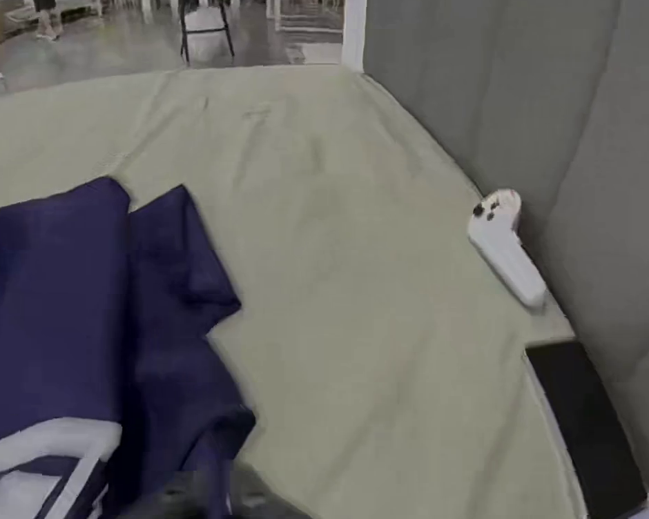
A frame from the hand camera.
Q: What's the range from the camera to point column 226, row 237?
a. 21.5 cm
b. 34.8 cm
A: b. 34.8 cm
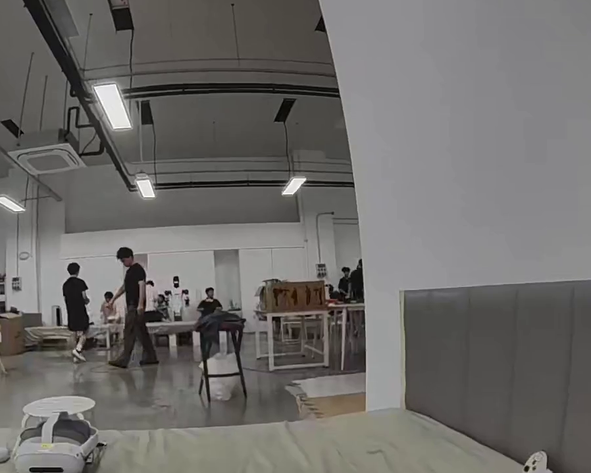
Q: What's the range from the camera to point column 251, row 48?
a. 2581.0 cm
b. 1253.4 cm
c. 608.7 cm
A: c. 608.7 cm
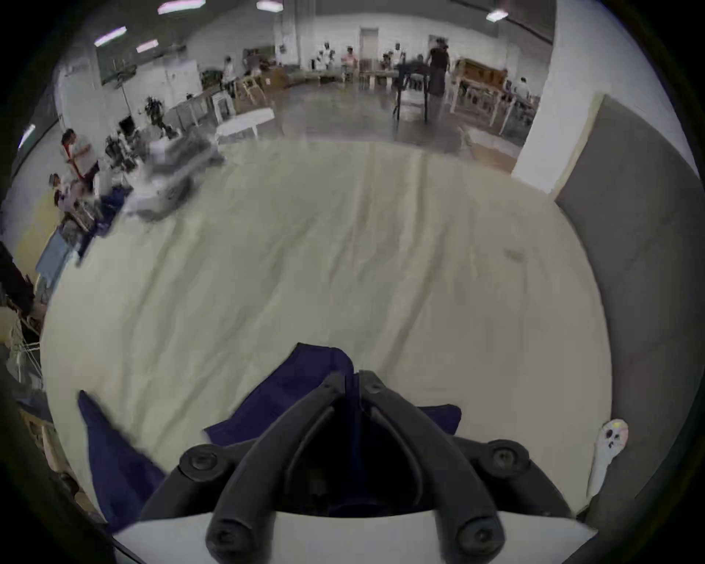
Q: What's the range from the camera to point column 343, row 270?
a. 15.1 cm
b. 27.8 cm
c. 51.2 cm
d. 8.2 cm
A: b. 27.8 cm
